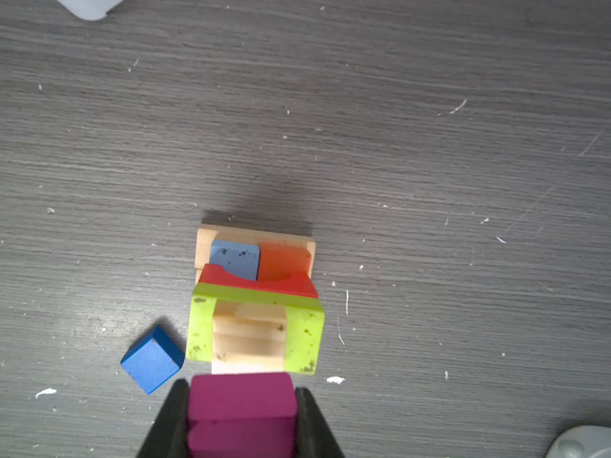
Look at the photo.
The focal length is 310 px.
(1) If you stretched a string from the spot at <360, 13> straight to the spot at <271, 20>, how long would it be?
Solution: Approx. 5.2 cm
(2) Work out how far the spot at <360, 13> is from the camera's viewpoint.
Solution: Approx. 18.5 cm
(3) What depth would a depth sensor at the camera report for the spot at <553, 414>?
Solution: Approx. 26.4 cm
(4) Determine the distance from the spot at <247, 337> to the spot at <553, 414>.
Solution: Approx. 26.5 cm
